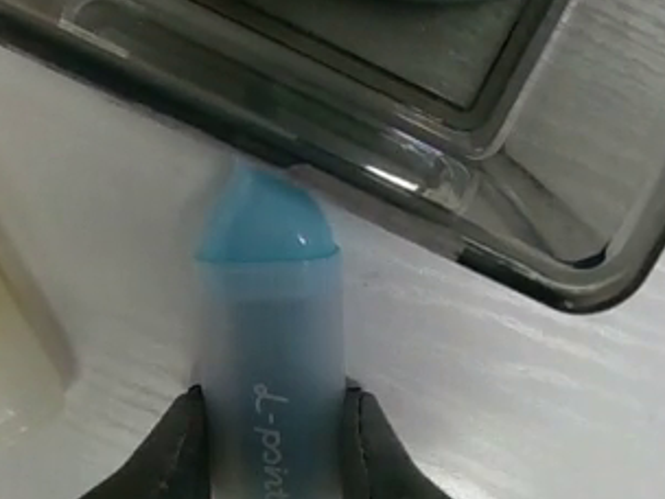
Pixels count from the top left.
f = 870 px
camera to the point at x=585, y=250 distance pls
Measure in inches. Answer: Somewhere near 5.6 in.
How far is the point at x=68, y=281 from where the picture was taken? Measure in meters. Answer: 0.146 m, roughly.
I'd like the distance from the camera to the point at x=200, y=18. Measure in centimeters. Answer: The depth is 13.4 cm.
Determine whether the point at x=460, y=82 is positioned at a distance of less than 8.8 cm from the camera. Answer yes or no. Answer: no
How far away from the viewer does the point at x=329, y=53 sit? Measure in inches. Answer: About 5.3 in from the camera.
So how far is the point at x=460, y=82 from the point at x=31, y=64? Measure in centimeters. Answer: That's roughly 6.8 cm.
